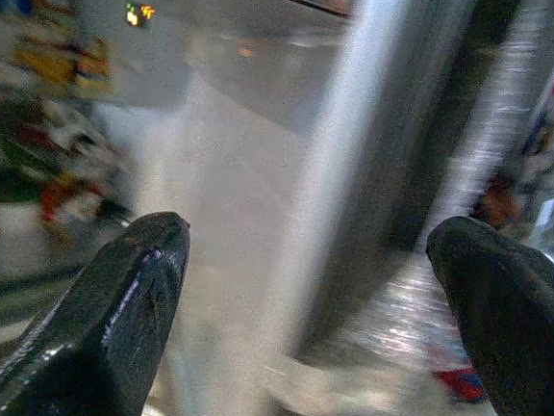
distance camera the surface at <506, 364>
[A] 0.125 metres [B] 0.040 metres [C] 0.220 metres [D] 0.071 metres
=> D
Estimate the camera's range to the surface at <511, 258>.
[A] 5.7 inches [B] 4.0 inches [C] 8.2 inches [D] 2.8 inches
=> D
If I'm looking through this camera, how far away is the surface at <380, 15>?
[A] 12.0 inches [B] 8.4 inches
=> B
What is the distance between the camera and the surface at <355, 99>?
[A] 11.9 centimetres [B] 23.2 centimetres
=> B
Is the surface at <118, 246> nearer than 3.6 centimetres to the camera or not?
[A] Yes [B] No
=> B
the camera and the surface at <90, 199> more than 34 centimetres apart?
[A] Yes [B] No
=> A
